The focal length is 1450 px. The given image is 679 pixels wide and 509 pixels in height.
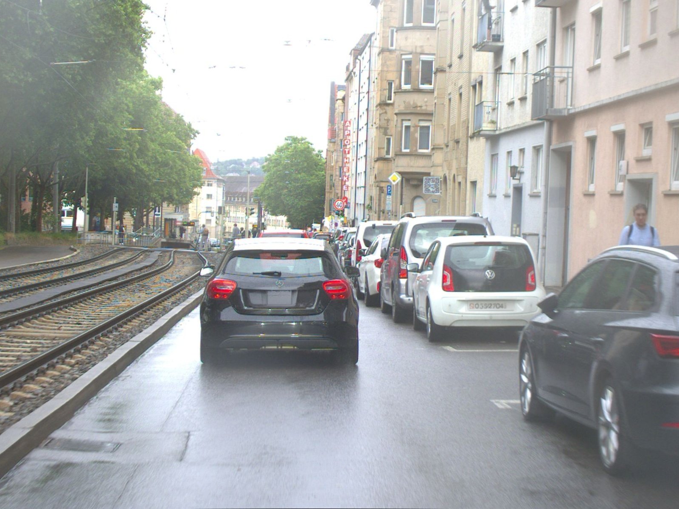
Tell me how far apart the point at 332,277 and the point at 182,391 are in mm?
2622

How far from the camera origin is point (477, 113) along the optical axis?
178 ft

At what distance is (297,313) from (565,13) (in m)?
23.0

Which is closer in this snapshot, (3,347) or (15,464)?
(15,464)

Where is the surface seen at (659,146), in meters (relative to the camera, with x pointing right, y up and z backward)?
(5.99, 2.02, -27.34)

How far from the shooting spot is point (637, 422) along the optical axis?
8.77m

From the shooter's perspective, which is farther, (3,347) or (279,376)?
(3,347)

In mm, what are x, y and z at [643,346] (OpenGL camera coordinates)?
(1762, -529, -8464)

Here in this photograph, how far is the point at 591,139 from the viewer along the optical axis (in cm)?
3304

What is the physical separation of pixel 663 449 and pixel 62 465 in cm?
374

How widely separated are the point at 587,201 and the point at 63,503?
26.4 meters

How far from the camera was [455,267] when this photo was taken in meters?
19.8

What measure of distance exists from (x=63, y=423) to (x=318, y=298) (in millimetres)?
4903

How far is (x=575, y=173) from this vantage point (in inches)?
1420

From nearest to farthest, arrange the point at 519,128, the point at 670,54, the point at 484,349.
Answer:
the point at 484,349 < the point at 670,54 < the point at 519,128

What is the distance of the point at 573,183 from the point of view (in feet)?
118

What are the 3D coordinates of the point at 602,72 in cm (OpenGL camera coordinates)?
(578, 398, -3208)

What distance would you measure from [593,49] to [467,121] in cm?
2405

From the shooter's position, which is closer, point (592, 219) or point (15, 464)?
point (15, 464)

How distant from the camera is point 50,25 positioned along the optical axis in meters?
67.5

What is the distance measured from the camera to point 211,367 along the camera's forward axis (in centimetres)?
1549

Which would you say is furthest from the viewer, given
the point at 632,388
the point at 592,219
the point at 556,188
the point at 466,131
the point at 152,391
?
the point at 466,131

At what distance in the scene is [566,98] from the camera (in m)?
36.2
